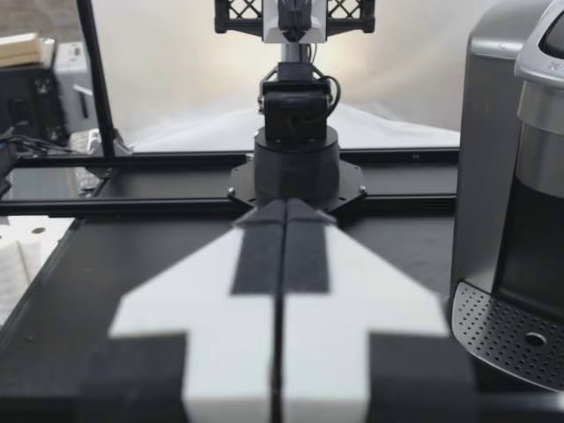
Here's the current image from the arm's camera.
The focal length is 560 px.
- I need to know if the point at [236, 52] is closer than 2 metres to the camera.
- Yep
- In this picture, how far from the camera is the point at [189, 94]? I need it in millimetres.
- ~1064 millimetres
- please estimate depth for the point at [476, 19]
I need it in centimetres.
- ~96.9 centimetres
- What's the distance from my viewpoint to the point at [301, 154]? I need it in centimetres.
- ~72.3 centimetres
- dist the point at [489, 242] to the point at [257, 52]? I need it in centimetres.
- ~65.1 centimetres
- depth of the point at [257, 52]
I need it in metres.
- ~1.057 metres
